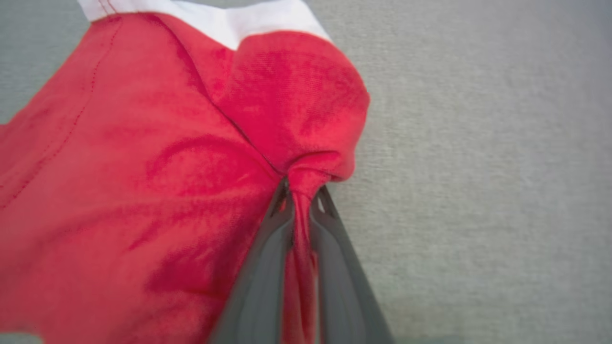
### Tell me the distance from the viewpoint to the point at x=522, y=237.
1) 5 centimeters
2) 12 centimeters
2)

### Depth comparison between the point at x=519, y=19 and the point at x=486, y=190: which is farther?
1) the point at x=486, y=190
2) the point at x=519, y=19
2)

### Depth to the point at x=152, y=18, please.
1) 22 centimeters
2) 16 centimeters
3) 11 centimeters
2)

### How far back from the lens is the point at x=376, y=228?
1) 5 centimeters
2) 55 centimeters
3) 12 centimeters
4) 25 centimeters
3)

### Roughly how far is the point at x=522, y=237 from the point at x=152, y=18 in the actual scene?
1) 208 centimeters
2) 26 centimeters
3) 52 centimeters
4) 104 centimeters
2)

